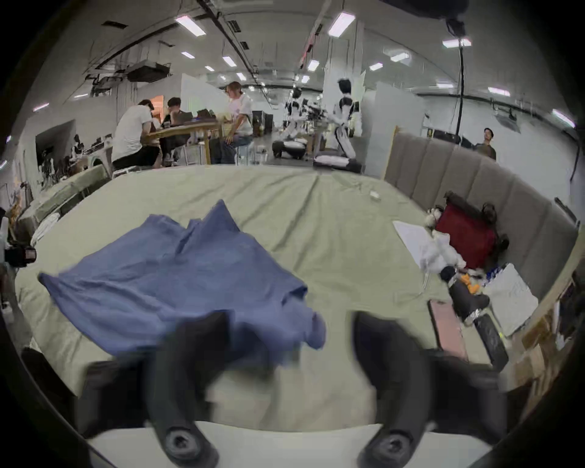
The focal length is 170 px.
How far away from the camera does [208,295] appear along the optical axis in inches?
9.74

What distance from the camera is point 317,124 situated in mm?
3198

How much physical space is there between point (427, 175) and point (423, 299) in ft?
2.165

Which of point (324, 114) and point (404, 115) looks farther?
point (404, 115)

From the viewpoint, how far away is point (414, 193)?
0.746 meters

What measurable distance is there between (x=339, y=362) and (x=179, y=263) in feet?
1.078

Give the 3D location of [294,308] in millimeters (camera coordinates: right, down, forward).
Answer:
(2, 108, 238)

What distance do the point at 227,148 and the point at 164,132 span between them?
79.2 cm

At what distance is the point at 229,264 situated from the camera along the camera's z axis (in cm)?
29.9

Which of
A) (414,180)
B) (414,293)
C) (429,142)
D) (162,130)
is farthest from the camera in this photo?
(162,130)

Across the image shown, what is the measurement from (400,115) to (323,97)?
3359 mm

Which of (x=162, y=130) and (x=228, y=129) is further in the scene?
(x=228, y=129)

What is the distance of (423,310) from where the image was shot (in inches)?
10.40

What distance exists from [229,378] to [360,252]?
1.207 ft

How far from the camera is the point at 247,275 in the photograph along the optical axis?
28.5cm

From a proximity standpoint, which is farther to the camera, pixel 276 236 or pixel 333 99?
pixel 333 99

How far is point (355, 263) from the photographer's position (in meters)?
0.366

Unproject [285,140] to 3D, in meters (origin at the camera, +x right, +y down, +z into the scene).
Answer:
(-0.163, -2.029, 3.399)

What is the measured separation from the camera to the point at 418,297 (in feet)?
0.957

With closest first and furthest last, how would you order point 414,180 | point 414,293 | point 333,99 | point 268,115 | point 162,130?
point 414,293
point 414,180
point 162,130
point 333,99
point 268,115

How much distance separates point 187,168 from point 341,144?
2124 mm

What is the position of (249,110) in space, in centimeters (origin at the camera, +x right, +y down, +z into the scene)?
(-54.3, -156.8, 178.9)

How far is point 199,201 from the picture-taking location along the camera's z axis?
529mm
